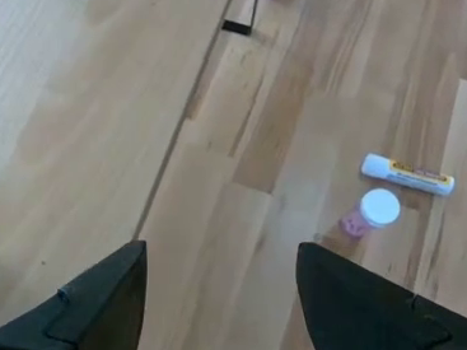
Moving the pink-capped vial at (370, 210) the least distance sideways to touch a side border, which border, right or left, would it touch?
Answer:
right
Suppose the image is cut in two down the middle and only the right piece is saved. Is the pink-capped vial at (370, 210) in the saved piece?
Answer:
yes
